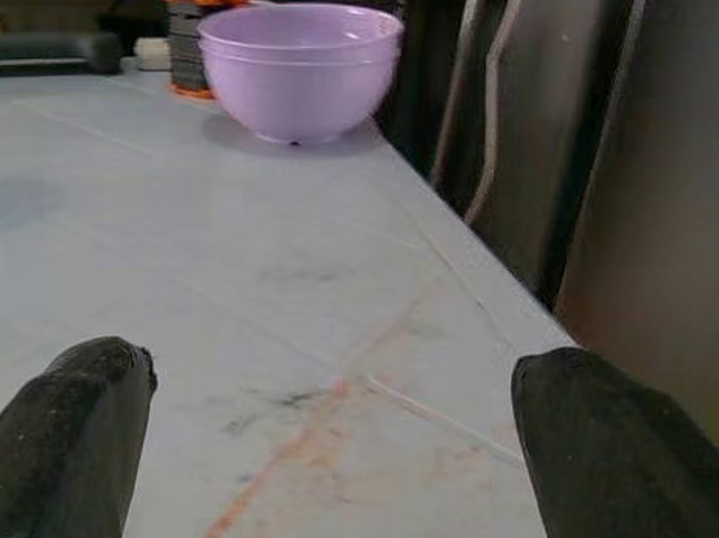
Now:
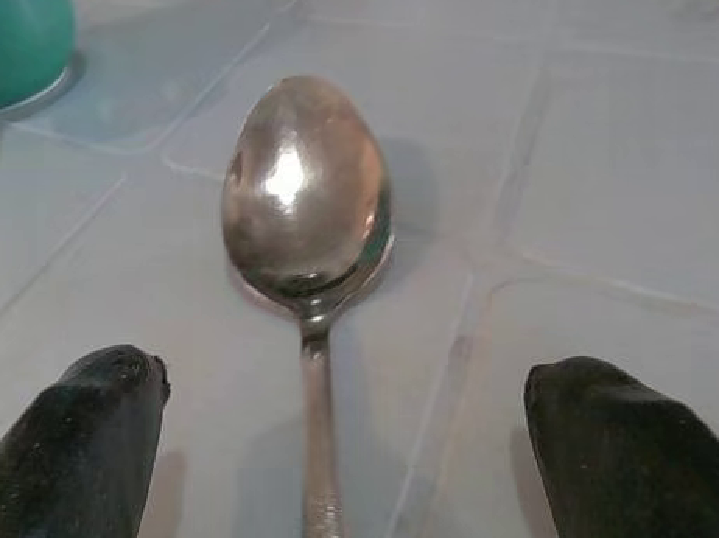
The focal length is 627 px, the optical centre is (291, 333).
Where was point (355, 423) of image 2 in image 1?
out of view
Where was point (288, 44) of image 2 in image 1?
[28, 223]
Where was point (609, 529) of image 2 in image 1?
on the gripper
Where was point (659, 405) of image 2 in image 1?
on the gripper
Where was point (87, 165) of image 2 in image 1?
out of view
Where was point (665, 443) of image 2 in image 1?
on the gripper
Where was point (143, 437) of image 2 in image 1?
on the gripper
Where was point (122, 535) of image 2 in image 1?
on the gripper
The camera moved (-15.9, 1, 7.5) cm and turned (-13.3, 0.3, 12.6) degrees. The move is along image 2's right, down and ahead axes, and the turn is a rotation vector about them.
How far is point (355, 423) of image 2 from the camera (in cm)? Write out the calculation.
In image 1: out of view, so can't triangulate
Depth by eye ≈ 12.1 cm
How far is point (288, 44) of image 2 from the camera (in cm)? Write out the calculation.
In image 1: (28, 223)
Lens distortion: small
Corrected for the turn = (28, 223) rotated by (13.3, -0.3, -12.6) degrees = (-27, 131)
Disparity in x = -27 − 288 = -315 px
Pixels from centre = -27 − 291 = -318 px
Depth = (focal length × move right − pixels from centre × move ahead) / disparity = (627 × (-15.9) − (-318) × 7.5) / (-315) = (-9969.3 − (-2385)) / (-315) = -7584.3 / (-315) = 24.1 cm
